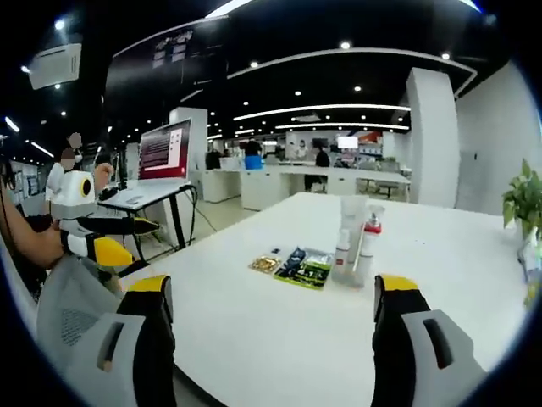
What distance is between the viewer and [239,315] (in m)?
0.27

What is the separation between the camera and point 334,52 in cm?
199.0

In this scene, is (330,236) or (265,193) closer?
(330,236)

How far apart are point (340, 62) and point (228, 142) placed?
157.67 inches

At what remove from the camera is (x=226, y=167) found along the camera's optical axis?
3571 mm

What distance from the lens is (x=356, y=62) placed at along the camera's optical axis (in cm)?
225.5

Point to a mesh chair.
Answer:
(72, 305)

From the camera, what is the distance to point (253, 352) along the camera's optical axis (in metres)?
0.20

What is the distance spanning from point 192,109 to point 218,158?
1.90m

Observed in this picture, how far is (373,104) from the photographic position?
389.3 centimetres

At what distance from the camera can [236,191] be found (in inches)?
169.30

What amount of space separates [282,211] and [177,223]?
0.52 meters

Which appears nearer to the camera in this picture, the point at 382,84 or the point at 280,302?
the point at 280,302

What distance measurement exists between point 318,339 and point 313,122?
5.96 m

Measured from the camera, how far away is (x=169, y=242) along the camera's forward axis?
1874 mm

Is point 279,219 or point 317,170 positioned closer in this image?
point 279,219

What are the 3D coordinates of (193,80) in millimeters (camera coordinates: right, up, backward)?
(-277, 422, -479)

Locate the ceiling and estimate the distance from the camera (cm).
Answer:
(322, 51), 206.5 cm

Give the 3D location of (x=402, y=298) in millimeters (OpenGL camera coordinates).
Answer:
(68, -51, -64)
